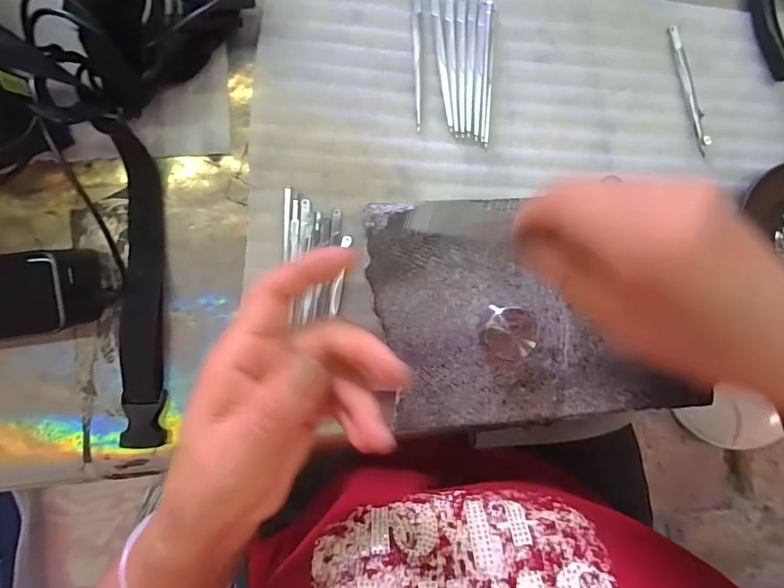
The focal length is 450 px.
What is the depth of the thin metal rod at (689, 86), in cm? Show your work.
Edge pixels: (670, 27), (707, 155)
Physical span ≈ 10.9 cm
Span in the image = sqrt((707 - 670)^2 + (155 - 27)^2) = 133 px
Depth = focal length * physical span / span in the image = 450 * 10.9 / 133 = 36.9 cm
